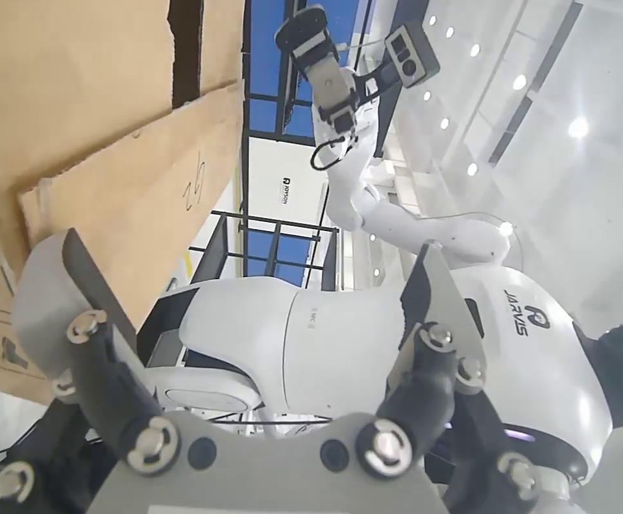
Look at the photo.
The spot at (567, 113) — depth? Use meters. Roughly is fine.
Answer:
Estimated at 3.60 meters.
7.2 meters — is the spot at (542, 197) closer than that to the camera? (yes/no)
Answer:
yes
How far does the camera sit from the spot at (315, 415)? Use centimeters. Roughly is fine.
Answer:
That's 51 centimeters.
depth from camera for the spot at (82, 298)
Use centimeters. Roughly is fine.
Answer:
The spot at (82, 298) sits about 7 centimeters away.
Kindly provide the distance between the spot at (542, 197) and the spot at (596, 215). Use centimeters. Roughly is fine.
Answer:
Somewhere around 65 centimeters.
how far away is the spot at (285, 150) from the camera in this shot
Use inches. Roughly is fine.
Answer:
Approximately 125 inches.
